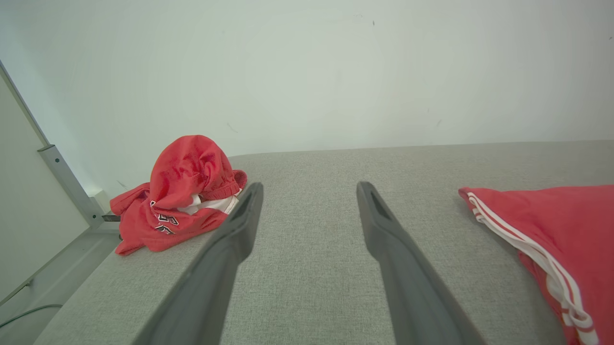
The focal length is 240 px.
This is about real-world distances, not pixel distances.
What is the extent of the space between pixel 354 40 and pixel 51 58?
0.877 m

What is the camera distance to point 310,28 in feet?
1.823

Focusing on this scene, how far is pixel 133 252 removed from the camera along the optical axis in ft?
1.033

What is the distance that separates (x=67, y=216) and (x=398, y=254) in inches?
41.42

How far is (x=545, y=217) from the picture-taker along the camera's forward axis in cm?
23.7

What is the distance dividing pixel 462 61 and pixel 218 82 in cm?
62.8

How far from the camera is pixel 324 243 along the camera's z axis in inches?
10.93

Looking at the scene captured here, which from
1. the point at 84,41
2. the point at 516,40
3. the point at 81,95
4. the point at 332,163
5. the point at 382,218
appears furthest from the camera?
the point at 81,95

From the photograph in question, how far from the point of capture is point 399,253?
0.079m

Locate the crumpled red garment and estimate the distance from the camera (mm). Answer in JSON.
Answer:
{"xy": [184, 192], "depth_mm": 274}

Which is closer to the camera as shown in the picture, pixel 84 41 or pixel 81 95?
pixel 84 41

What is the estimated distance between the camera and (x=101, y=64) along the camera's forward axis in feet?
2.091

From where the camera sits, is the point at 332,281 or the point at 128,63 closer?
the point at 332,281

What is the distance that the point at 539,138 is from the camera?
0.623 meters

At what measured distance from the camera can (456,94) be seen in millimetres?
593

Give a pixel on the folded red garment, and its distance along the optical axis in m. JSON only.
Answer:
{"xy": [551, 225], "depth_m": 0.227}

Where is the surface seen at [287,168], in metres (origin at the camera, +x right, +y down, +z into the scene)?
(-0.038, -0.027, 0.453)

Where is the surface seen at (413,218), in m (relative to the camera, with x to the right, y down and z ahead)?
(0.135, 0.045, 0.293)

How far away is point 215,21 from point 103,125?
50.8cm
